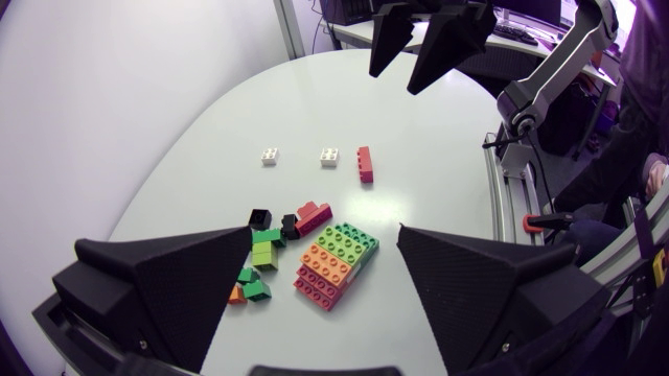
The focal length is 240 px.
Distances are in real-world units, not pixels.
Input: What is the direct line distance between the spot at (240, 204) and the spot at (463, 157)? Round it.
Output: Best guess: 46 centimeters.
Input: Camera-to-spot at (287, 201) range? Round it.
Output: Looks like 43 centimeters.
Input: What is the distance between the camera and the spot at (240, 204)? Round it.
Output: Approximately 45 centimeters.
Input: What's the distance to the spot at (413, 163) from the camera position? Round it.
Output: Somewhere near 43 centimeters.
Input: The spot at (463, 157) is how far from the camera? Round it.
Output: About 42 centimeters.
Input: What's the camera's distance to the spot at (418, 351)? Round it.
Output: About 22 centimeters from the camera.
